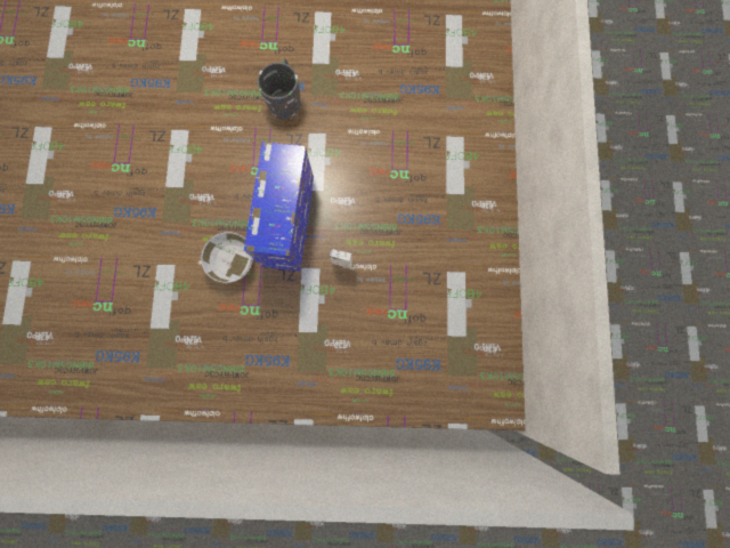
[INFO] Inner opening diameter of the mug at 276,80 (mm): 82 mm
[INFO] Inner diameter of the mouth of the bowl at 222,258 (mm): 112 mm
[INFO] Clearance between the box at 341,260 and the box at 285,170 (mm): 70 mm
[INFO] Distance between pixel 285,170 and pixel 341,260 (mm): 222 mm
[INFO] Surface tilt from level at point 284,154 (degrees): 0°
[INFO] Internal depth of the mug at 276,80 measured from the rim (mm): 102 mm
